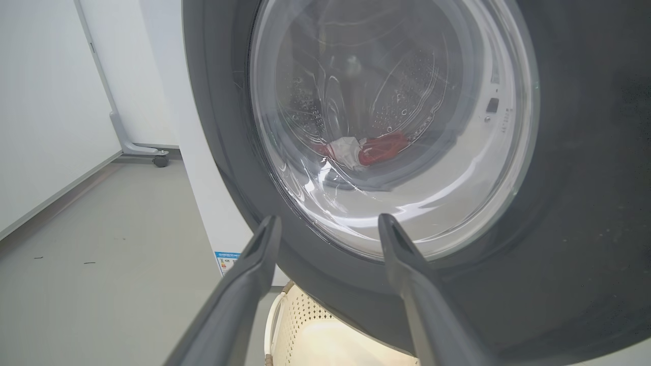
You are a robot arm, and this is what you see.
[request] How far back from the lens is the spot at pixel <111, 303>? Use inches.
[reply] ~16.1 in
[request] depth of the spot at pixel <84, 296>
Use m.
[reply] ~0.408 m
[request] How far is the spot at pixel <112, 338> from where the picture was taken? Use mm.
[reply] ~376 mm
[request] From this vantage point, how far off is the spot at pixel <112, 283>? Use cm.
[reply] ~43.3 cm
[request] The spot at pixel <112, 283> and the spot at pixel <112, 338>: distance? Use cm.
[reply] ~10.0 cm
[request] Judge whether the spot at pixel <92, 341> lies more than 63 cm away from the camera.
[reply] no
